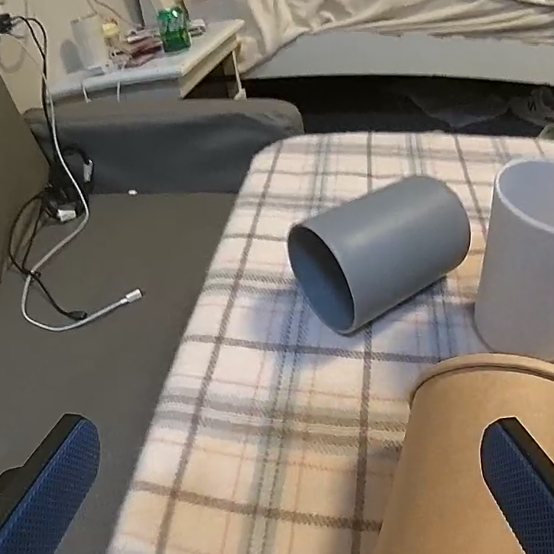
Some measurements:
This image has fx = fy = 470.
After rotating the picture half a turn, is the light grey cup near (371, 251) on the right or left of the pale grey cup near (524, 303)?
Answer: Right
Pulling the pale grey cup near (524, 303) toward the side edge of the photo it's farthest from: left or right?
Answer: Left
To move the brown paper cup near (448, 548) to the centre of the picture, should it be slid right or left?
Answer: Left
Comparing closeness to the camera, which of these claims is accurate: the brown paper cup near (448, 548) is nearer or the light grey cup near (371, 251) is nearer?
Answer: The brown paper cup is nearer
